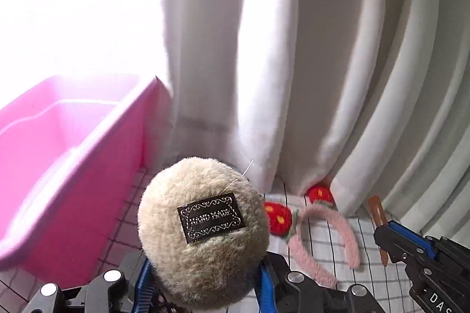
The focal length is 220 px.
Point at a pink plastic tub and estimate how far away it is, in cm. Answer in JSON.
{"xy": [33, 192], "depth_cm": 34.1}
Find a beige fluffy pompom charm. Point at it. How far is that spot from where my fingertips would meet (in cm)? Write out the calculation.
Where the fingertips would meet: at (204, 236), depth ≈ 13.1 cm
Beige fluffy pompom charm: at (203, 223), depth ≈ 8.7 cm
Ahead = object depth - fingertip depth = 8.7 - 13.1 = -4.4 cm
Right of the fingertips ≈ -0.1 cm
Down from the fingertips ≈ -1.7 cm
Straight-line distance = √(ahead² + right² + down²) = √((-4.4)² + (-0.1)² + (-1.7)²) = 4.7 cm
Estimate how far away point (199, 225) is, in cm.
8.6
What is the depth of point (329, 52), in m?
0.250
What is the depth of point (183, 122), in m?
0.436
